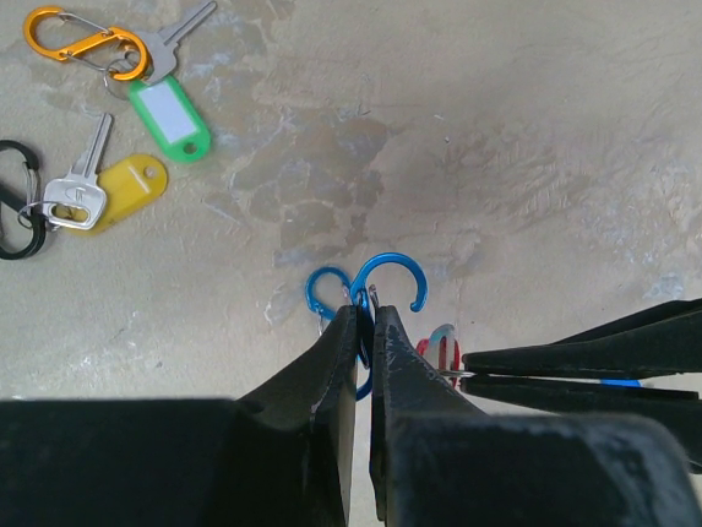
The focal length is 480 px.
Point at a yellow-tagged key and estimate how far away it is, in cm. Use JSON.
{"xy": [137, 178], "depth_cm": 21.5}
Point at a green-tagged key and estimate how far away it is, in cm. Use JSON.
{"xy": [167, 113], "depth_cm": 21.6}
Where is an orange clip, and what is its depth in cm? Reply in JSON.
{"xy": [108, 36], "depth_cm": 21.0}
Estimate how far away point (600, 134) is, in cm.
29.0
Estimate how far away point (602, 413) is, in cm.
3.3
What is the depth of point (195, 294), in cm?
22.3
